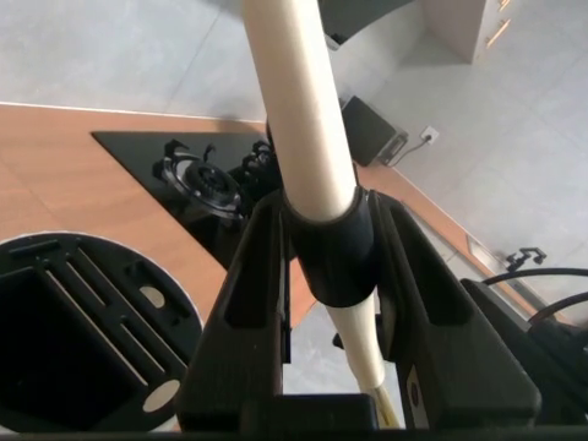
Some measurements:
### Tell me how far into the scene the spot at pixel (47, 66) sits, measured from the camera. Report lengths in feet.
2.3 ft

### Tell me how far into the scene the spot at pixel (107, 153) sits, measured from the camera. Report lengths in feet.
2.5 ft

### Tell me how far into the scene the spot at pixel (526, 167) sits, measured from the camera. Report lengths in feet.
5.9 ft

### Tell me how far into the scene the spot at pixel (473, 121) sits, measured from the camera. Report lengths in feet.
6.3 ft

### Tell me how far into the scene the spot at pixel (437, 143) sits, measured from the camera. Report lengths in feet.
6.4 ft

